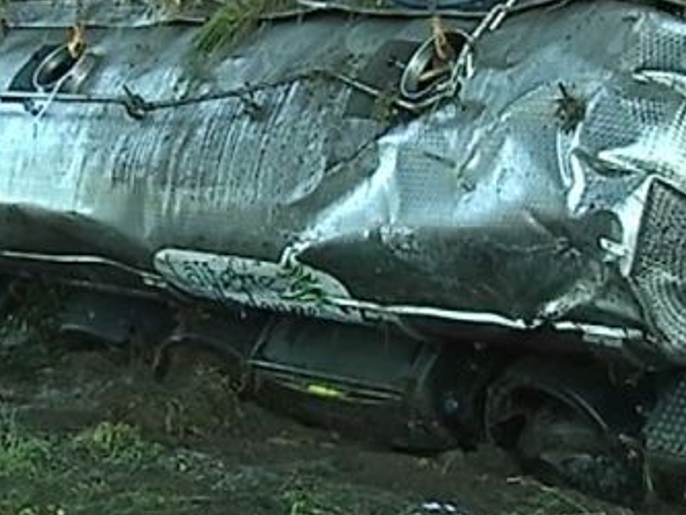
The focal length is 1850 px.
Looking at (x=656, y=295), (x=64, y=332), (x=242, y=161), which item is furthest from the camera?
(x=64, y=332)

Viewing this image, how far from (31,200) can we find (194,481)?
284cm

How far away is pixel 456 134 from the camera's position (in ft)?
27.3

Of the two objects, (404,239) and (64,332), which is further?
(64,332)

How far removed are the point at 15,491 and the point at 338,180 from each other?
210 centimetres

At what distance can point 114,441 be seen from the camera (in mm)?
8840

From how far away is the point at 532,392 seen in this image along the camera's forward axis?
8.71 meters

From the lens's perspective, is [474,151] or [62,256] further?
[62,256]

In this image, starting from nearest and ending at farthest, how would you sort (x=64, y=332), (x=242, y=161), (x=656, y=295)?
(x=656, y=295), (x=242, y=161), (x=64, y=332)

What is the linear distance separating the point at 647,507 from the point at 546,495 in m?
0.44

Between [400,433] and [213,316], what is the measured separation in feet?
5.33

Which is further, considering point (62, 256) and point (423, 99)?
point (62, 256)

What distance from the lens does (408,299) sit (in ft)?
27.9

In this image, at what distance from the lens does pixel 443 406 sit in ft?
29.4

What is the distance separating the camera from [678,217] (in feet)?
25.0

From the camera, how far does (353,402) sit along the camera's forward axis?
9.25 meters

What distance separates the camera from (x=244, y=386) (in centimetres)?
999

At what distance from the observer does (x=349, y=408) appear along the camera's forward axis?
932 cm

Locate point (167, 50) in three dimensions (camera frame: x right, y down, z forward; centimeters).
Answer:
(-97, -115, 1038)

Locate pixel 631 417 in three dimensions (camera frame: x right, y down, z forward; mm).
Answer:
(1310, 726, 8376)

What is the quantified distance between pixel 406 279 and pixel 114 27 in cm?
339

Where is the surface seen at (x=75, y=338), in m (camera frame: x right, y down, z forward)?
(-1.63, 0.50, 11.44)

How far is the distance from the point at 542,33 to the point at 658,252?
53.3 inches
